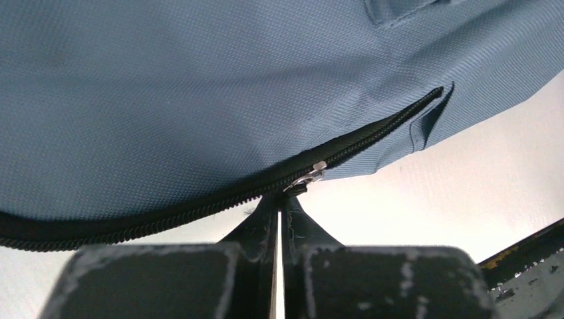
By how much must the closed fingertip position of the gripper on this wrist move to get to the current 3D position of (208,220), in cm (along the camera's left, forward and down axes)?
(4.6, 3.3, 2.0)

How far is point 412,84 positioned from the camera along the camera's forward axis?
0.385ft

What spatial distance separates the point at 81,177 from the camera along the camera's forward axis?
0.316 ft

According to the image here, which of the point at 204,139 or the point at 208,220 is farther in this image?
the point at 208,220

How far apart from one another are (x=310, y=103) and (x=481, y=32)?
8.6 cm

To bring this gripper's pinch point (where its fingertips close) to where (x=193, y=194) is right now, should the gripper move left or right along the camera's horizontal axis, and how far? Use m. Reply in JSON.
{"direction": "left", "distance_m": 0.031}

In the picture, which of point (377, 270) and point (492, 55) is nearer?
point (377, 270)

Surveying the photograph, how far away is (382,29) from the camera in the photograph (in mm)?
116

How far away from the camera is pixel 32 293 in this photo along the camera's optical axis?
0.534ft

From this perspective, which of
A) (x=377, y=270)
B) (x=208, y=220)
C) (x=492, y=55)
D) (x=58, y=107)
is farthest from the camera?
(x=208, y=220)

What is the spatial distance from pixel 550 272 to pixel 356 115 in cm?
26.9

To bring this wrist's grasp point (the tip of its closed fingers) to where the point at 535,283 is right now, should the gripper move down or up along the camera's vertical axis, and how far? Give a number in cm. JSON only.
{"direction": "down", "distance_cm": 8.8}

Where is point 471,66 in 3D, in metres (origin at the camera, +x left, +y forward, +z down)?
(-0.084, 0.127, -0.042)

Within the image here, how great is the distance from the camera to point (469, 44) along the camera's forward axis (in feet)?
0.401

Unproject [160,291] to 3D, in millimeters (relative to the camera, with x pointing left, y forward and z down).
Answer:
(13, 31, 14)

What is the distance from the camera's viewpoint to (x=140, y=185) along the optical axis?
0.099 metres

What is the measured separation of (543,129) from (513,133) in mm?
30

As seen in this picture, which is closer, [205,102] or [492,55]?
[205,102]

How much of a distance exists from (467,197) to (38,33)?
0.279 metres

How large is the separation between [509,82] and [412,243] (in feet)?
0.416

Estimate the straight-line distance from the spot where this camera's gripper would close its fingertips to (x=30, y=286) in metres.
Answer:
0.154

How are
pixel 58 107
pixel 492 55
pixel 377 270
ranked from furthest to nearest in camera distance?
pixel 492 55
pixel 58 107
pixel 377 270

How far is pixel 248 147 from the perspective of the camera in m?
0.107

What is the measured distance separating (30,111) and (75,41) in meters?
0.032

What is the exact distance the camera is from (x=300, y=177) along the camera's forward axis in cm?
11.5

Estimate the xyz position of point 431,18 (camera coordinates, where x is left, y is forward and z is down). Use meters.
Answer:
(-0.062, 0.119, -0.060)

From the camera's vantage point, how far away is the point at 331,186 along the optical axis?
199 mm
